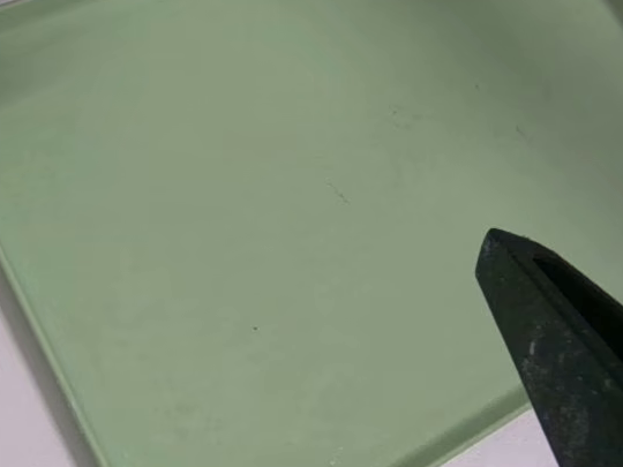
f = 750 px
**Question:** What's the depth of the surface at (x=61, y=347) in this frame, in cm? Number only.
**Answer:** 28.9

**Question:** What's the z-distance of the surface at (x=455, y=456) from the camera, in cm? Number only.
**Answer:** 33.4

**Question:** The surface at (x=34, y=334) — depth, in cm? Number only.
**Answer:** 29.0

